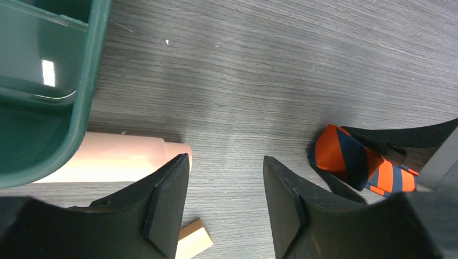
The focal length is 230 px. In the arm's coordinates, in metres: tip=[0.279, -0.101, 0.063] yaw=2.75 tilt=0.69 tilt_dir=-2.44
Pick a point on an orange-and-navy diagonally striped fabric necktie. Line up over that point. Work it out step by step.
Orange-and-navy diagonally striped fabric necktie: at (339, 155)
Going straight down, the gripper lands at: (203, 136)
Error right in the picture ≈ 0.116 m
Error up in the picture ≈ -0.020 m
Picture right, in the arm's axes = (cos(yaw), sin(yaw)) = (cos(2.75), sin(2.75)) = (-0.924, 0.382)
Picture up, in the arm's axes = (-sin(yaw), cos(yaw)) = (-0.382, -0.924)
Move = error right × picture right + error up × picture up = 0.116 × (-0.924, 0.382) + (-0.020) × (-0.382, -0.924) = (-0.100, 0.063) m
Target = tip + move = (0.279, -0.101) + (-0.100, 0.063) = (0.179, -0.038) m
Distance to move = √((-0.100)² + 0.063²) = 0.118 m
Already lined up (within 0.02 m)? 0.118 ≥ 0.02, so no
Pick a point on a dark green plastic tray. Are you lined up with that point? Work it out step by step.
Dark green plastic tray: at (51, 43)
Going straight down, the gripper lands at: (203, 136)
Error right in the picture ≈ -0.094 m
Error up in the picture ≈ 0.070 m
Picture right, in the arm's axes = (cos(yaw), sin(yaw)) = (cos(2.75), sin(2.75)) = (-0.924, 0.382)
Picture up, in the arm's axes = (-sin(yaw), cos(yaw)) = (-0.382, -0.924)
Move = error right × picture right + error up × picture up = -0.094 × (-0.924, 0.382) + 0.070 × (-0.382, -0.924) = (0.060, -0.101) m
Target = tip + move = (0.279, -0.101) + (0.060, -0.101) = (0.339, -0.202) m
Distance to move = √(0.060² + (-0.101)²) = 0.117 m
Lined up (within 0.02 m)? 0.117 ≥ 0.02, so no
